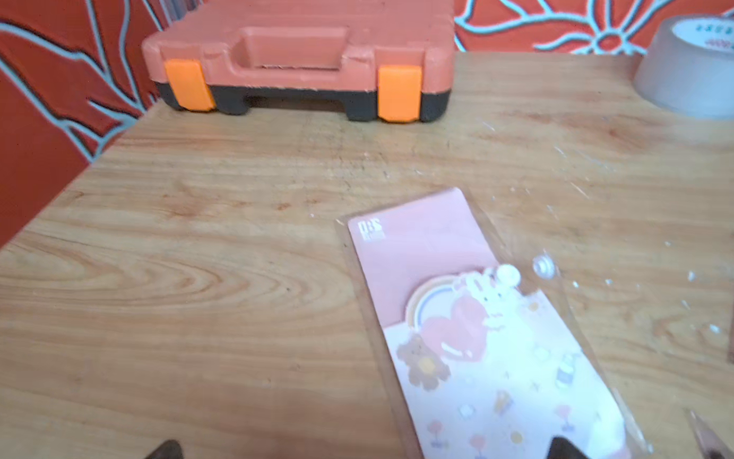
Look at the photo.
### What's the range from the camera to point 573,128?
About 311 mm from the camera.

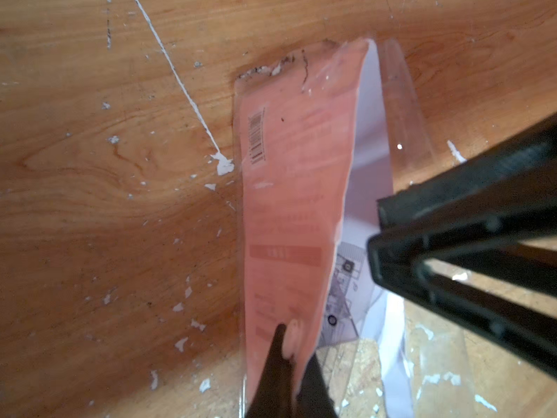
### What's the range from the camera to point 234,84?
About 147 mm from the camera.

